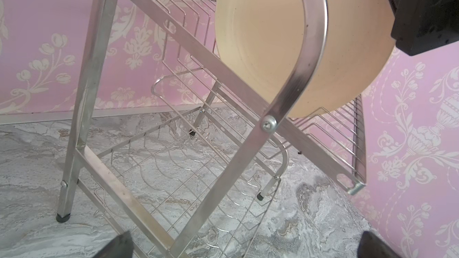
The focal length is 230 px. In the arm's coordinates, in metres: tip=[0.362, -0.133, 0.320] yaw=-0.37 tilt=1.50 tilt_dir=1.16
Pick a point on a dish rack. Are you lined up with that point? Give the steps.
Dish rack: at (186, 182)
Going straight down, the gripper lands: below the picture
Offset right in the picture ≈ 0.033 m
Offset up in the picture ≈ 0.289 m
Picture right, in the arm's axes = (cos(yaw), sin(yaw)) = (cos(-0.37), sin(-0.37)) = (0.932, -0.362)
Picture up, in the arm's axes = (-sin(yaw), cos(yaw)) = (0.362, 0.932)
Move = offset right · picture right + offset up · picture up = 0.033 · (0.932, -0.362) + 0.289 · (0.362, 0.932) = (0.135, 0.257) m
Goal = tip + move = (0.362, -0.133) + (0.135, 0.257) = (0.497, 0.124) m
Distance to move = √(0.135² + 0.257²) = 0.290 m
Lined up (within 0.02 m)? 0.290 ≥ 0.02, so no
